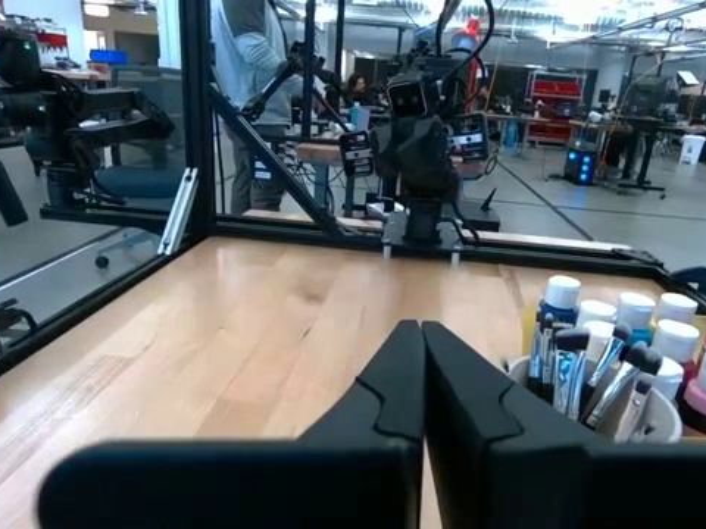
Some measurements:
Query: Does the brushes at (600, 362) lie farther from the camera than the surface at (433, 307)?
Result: no
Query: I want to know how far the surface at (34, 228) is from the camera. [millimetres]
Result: Roughly 3368 millimetres.
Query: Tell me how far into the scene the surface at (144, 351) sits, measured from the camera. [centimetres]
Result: It's 46.2 centimetres away.
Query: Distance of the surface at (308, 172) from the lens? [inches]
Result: 82.5 inches, roughly.
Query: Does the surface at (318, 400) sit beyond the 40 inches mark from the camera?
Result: no
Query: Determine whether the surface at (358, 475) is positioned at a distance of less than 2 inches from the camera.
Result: yes
